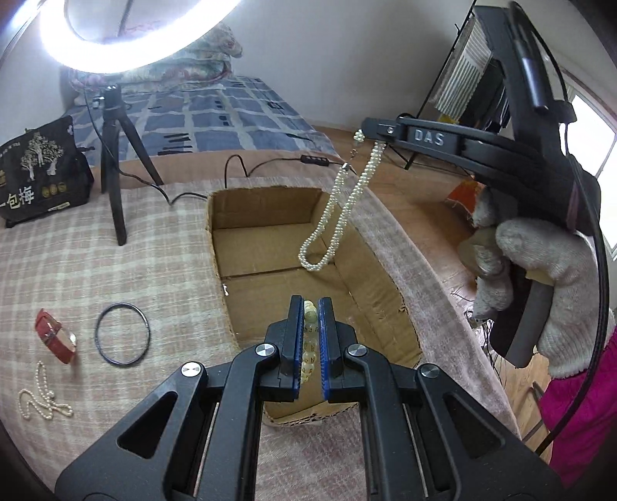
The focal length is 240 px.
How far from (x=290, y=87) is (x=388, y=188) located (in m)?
0.939

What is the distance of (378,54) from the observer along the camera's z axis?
1312mm

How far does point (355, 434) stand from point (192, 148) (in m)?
0.577

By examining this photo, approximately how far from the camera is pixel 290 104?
1454mm

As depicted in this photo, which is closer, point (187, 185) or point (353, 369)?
point (353, 369)

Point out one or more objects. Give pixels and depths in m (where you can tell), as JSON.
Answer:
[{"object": "pearls", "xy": [343, 218]}, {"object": "pale yellow bead bracelet", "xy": [309, 335]}, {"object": "black tripod", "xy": [116, 170], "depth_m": 0.213}, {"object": "black printed bag", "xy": [42, 174]}, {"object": "open cardboard box", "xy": [370, 293], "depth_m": 0.277}, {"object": "red watch", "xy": [56, 341]}]

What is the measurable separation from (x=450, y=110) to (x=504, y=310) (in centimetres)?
205.7

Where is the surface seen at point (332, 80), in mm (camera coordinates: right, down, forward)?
(165, -1166, 1408)

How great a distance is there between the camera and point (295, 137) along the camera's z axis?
63.0 centimetres

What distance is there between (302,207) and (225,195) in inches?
4.58

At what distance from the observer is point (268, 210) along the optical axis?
0.322 meters

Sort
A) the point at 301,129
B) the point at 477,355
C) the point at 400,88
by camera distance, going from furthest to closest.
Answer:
the point at 400,88
the point at 301,129
the point at 477,355

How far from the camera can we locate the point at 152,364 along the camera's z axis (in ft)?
0.561

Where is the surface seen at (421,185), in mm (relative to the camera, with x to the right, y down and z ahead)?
(814, -420, 1554)

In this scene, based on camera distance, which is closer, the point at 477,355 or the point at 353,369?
the point at 353,369

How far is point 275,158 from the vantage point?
48.1 centimetres

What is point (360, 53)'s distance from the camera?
1279 millimetres

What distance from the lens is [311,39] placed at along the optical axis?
1.101 metres
